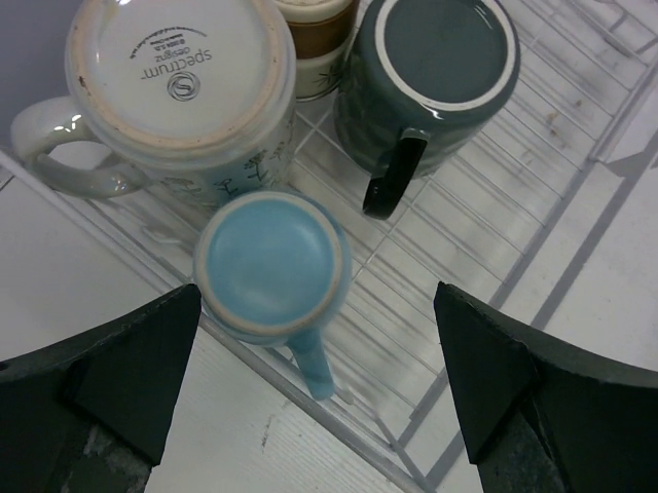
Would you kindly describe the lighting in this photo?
The lighting is rather dim, with a dull, greyish look overall.
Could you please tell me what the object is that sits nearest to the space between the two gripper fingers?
An upside-down light blue mug
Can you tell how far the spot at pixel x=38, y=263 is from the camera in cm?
around 28.7 centimeters
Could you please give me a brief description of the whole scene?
Several mugs are resting upside down on a wire rack over a pale surface. They include a large white mug, a light blue one, a dark greenish-grey one and a partly visible brown-and-cream one. Two dark gripper fingers reach in from the lower left and right.
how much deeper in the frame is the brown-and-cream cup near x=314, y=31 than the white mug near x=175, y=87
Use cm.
around 5.4 centimeters
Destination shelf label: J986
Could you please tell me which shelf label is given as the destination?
J986
